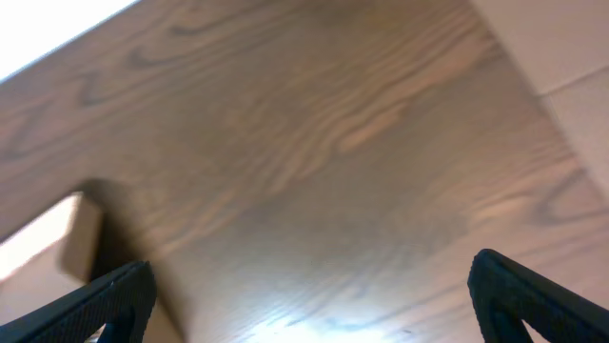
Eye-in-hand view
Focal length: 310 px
> How much distance separates the camera from the spot at pixel (164, 190)? A rough figure will do.
0.43 m.
> How much distance separates the camera from the spot at pixel (471, 173)? A rough figure will do.
0.42 m.
> How much distance separates the camera from the spot at pixel (349, 122)? A rough figure will do.
0.43 m.
